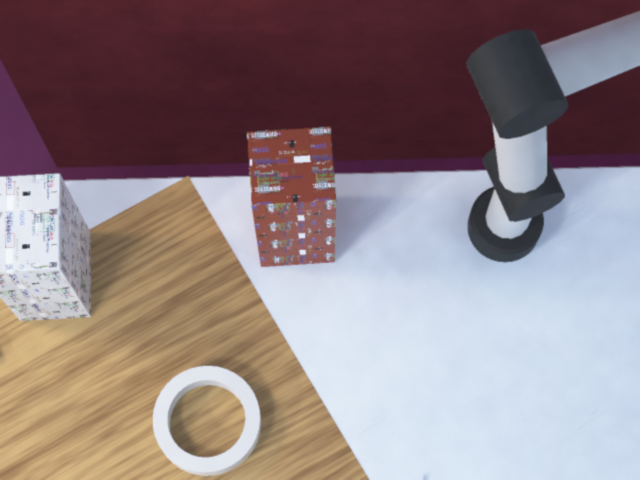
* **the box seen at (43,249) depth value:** 1.21 m.
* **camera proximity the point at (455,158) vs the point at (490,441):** The point at (490,441).
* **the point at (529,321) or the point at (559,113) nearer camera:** The point at (559,113).
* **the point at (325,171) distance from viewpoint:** 1.21 m.
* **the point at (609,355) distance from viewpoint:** 1.35 m.
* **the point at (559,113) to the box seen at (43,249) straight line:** 0.48 m.
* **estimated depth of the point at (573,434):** 1.33 m.
